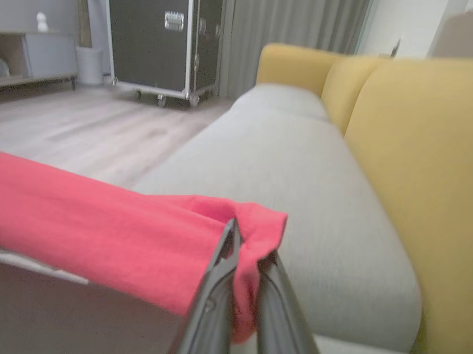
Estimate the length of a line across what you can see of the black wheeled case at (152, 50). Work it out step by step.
Physical size ≈ 102.9 cm
Edges: (111, 50), (218, 50)
Apparent size = 218 - 111 = 107 px
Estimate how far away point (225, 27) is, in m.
2.92
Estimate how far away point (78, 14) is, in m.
2.49
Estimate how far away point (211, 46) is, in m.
2.57
